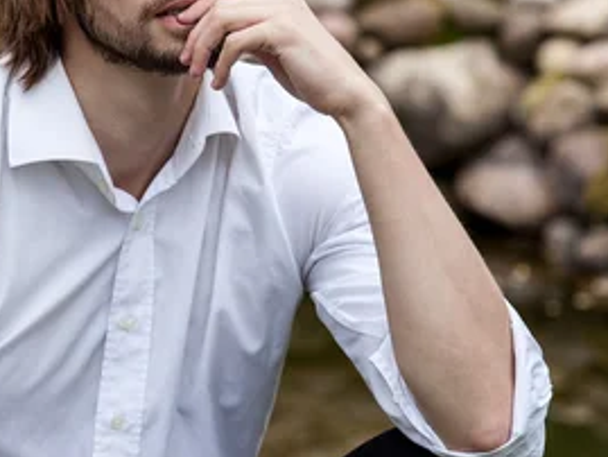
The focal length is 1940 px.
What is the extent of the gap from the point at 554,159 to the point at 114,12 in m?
3.57

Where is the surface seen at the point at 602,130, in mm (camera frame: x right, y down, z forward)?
(864, -285, 5597)

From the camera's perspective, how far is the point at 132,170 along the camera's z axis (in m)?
2.23

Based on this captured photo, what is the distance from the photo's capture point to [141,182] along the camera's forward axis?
2.24 m

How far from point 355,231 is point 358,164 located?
0.16 meters

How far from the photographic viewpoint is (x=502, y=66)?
5900 millimetres

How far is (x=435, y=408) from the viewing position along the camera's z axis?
2.04m

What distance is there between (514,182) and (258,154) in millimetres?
3401

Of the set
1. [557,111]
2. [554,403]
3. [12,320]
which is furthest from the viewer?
[557,111]

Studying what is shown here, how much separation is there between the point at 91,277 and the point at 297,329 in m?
2.77

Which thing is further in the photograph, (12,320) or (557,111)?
(557,111)

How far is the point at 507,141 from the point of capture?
5.76 metres

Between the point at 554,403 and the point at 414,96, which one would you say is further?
the point at 414,96

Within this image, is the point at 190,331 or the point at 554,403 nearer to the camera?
the point at 190,331

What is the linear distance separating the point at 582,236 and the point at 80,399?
136 inches

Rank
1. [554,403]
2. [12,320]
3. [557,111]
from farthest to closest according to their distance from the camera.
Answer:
[557,111] > [554,403] > [12,320]

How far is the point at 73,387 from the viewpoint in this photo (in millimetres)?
2144

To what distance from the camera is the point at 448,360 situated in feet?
6.74

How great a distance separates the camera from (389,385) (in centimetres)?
211

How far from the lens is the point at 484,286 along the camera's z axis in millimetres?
2099

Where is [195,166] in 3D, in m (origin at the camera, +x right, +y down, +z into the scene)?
(-0.13, -0.07, 2.24)

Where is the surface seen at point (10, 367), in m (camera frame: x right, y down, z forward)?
(-0.32, 0.15, 2.11)

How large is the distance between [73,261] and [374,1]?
3.96m
